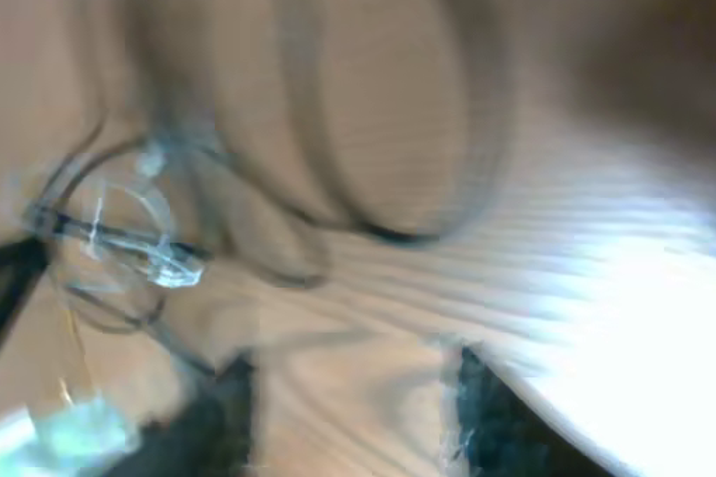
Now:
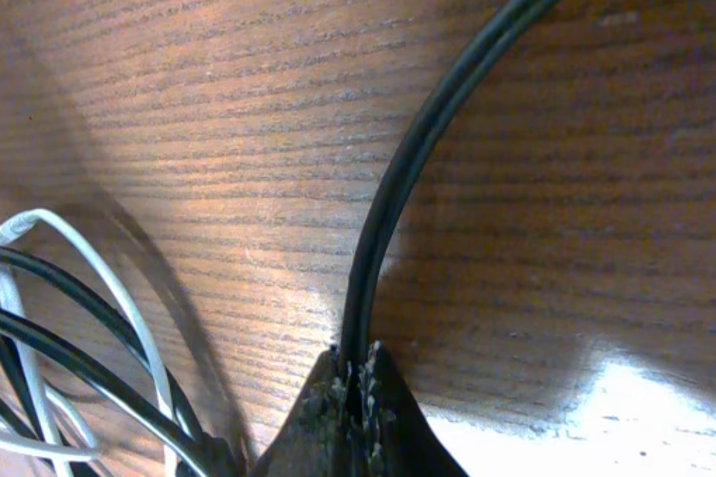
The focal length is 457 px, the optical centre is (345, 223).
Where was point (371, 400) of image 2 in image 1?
on the gripper
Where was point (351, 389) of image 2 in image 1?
on the gripper
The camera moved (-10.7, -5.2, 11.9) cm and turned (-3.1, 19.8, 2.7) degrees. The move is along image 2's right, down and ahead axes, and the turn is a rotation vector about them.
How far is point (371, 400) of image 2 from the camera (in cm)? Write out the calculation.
Same point in image 1: it moves with the camera, so can't triangulate
Estimated depth ≈ 7.4 cm
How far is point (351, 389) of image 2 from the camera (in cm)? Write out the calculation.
Same point in image 1: it moves with the camera, so can't triangulate
Estimated depth ≈ 8.1 cm
